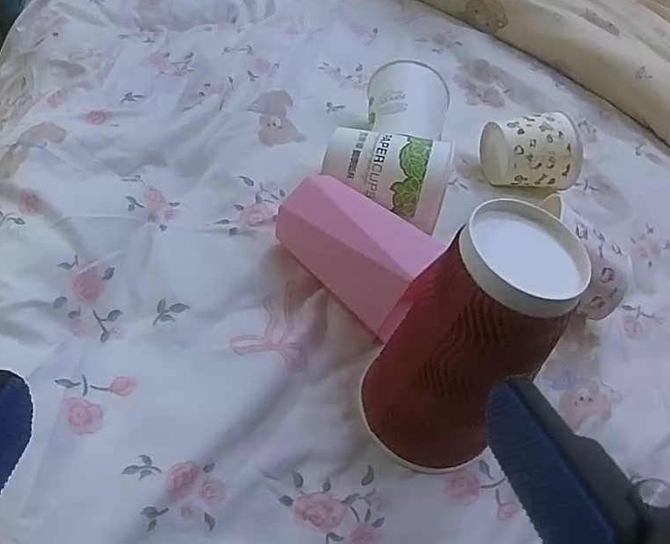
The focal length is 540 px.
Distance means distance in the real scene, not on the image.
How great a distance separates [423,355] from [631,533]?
171 mm

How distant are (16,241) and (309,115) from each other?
0.262 metres

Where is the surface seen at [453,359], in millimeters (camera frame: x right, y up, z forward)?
(51, -38, 225)

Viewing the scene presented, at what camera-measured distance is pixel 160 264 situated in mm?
320

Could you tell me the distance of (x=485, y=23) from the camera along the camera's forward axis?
1.932 feet

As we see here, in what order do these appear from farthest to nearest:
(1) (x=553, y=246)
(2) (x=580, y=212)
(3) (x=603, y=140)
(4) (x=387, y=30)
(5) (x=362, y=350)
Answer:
1. (4) (x=387, y=30)
2. (3) (x=603, y=140)
3. (2) (x=580, y=212)
4. (5) (x=362, y=350)
5. (1) (x=553, y=246)

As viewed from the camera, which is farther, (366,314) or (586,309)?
(586,309)

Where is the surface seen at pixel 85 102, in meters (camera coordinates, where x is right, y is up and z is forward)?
(-0.194, 0.132, 0.376)

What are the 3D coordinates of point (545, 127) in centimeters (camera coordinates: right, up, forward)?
(17.6, 11.4, 40.9)

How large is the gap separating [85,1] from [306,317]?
0.441 m

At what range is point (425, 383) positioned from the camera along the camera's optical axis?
24.0cm

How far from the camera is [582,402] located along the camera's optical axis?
310 millimetres

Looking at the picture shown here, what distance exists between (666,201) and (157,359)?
46.9 centimetres

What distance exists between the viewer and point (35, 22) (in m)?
0.443

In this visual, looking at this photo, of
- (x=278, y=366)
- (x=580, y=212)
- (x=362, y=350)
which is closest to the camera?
(x=278, y=366)

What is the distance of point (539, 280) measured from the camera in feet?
0.661

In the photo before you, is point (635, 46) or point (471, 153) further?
point (635, 46)

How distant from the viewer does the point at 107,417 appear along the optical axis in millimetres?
246

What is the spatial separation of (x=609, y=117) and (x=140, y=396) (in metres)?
0.543

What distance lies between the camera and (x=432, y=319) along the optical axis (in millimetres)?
228

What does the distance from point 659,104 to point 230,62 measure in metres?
0.461

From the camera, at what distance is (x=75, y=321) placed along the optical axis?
276mm

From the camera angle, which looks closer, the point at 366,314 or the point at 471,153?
the point at 366,314
